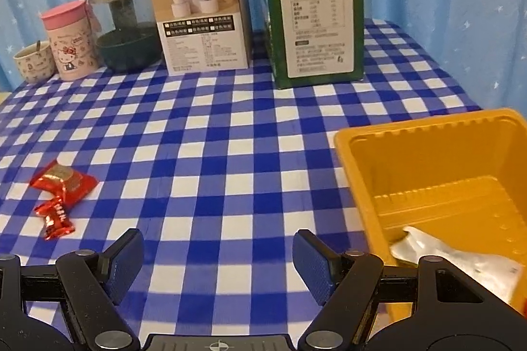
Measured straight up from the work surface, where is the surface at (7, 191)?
0 inches.

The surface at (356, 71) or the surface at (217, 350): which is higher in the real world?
The surface at (217, 350).

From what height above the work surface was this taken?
10 inches.

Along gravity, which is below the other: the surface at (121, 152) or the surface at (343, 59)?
The surface at (121, 152).

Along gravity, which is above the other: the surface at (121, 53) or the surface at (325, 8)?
The surface at (325, 8).

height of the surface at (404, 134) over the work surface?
2 inches.

